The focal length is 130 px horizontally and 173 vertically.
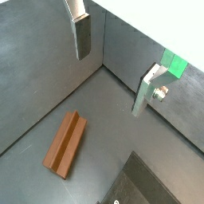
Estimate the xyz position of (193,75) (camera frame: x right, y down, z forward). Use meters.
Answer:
(0.216, -0.046, 0.285)

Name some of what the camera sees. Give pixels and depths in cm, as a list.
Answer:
- peg (66, 144): 25.5 cm

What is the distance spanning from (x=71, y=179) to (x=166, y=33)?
10.34 inches

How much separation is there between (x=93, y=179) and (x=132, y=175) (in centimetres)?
8.1

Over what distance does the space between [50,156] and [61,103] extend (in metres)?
0.13

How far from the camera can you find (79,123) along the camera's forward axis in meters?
0.28

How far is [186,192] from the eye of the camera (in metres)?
0.25

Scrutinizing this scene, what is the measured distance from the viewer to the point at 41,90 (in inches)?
12.46

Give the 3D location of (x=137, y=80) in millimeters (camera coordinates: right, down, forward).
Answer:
(106, -46, 349)

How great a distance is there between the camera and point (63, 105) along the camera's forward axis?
0.34 meters

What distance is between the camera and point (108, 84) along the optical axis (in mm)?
381

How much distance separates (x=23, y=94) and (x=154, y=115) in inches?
13.14

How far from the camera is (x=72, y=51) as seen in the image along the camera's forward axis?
0.35 meters

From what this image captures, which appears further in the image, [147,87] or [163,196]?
[163,196]

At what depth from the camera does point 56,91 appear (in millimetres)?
336

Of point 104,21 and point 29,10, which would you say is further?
point 104,21

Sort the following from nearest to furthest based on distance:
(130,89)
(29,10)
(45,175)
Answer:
(45,175)
(29,10)
(130,89)

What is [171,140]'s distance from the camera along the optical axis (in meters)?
0.30
